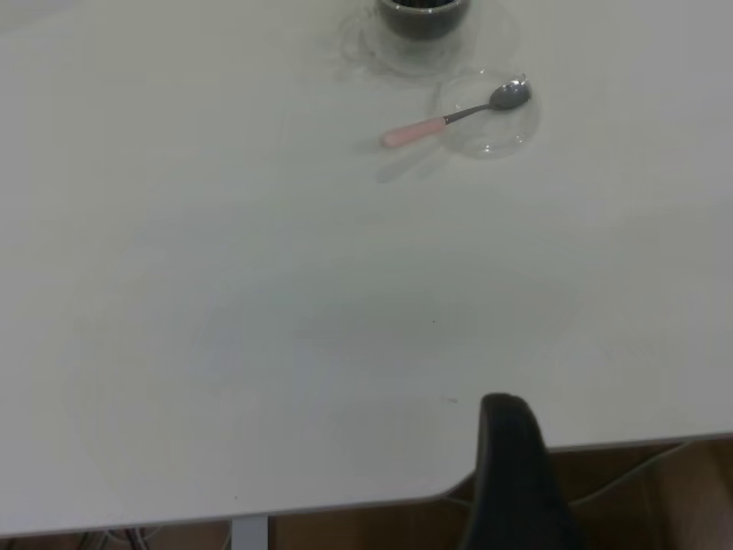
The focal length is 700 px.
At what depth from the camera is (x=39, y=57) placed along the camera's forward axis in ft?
2.042

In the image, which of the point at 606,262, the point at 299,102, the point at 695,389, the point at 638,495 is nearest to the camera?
the point at 695,389

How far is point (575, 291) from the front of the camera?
50.4 cm

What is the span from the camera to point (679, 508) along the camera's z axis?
1164 mm

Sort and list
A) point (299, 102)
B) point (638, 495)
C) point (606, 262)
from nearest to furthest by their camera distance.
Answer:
point (606, 262)
point (299, 102)
point (638, 495)

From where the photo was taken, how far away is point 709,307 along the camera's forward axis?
1.620 ft

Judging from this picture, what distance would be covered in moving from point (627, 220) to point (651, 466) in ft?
2.649

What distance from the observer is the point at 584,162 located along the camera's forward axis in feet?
1.806

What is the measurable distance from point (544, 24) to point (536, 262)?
0.762 ft

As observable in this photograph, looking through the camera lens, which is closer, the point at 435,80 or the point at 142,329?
the point at 142,329

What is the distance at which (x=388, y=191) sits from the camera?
547 mm

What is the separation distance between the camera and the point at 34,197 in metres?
0.558

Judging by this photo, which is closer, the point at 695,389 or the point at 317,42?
the point at 695,389

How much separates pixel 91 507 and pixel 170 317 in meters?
0.135

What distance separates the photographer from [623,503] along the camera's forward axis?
3.851ft

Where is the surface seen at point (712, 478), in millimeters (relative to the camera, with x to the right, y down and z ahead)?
(564, 325, 1180)

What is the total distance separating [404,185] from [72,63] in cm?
31.6

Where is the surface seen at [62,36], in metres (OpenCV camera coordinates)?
(-0.278, -0.221, 0.632)

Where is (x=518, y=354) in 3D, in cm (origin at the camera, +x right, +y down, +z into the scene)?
(9.9, 4.9, 48.5)

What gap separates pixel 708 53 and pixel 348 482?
1.496 ft

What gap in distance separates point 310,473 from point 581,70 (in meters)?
0.392

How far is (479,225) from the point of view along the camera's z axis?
0.531 metres
